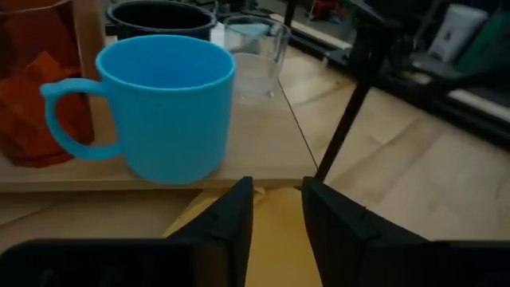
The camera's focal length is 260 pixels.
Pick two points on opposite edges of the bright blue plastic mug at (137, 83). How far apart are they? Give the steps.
Actual size ≈ 9.8 cm
Edge pixels: (128, 165), (143, 35)
Apparent size = √((143 − 128)² + (165 − 35)²) = 131 px
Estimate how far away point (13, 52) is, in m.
0.146
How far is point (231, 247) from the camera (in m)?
0.062
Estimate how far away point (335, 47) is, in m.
0.629
